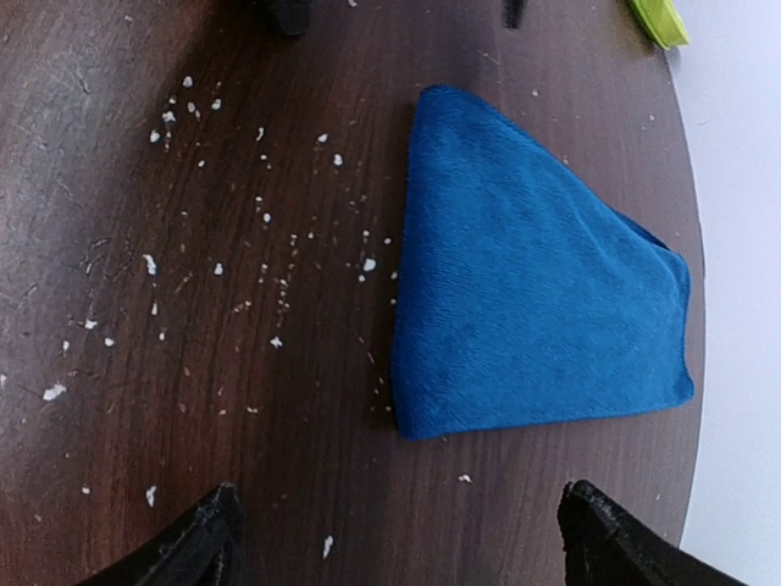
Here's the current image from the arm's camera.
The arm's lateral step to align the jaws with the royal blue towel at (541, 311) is 0.07 m right.
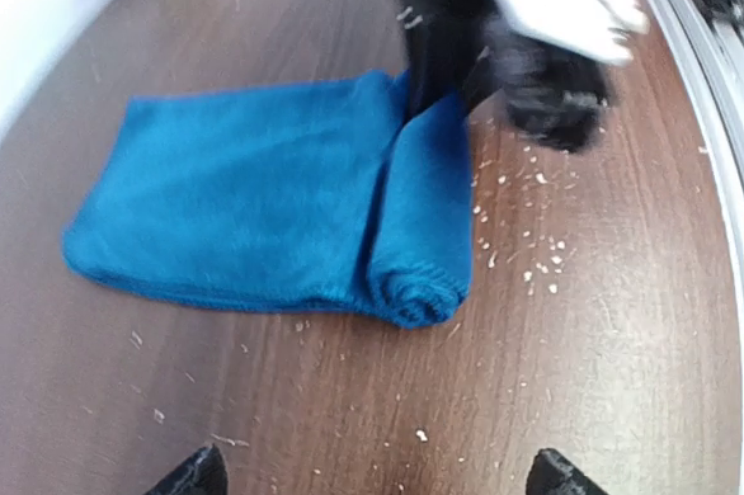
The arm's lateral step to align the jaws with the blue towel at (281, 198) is 0.05 m left.
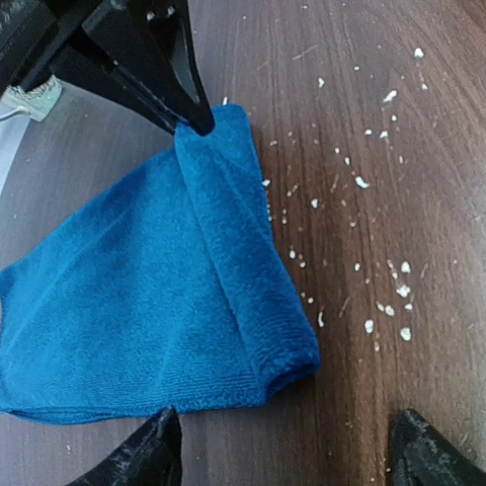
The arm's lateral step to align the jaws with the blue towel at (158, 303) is 0.06 m left.
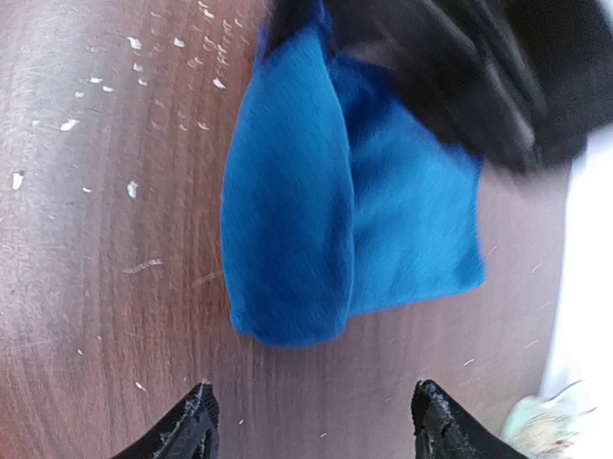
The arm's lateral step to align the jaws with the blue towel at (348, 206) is 0.01 m right.
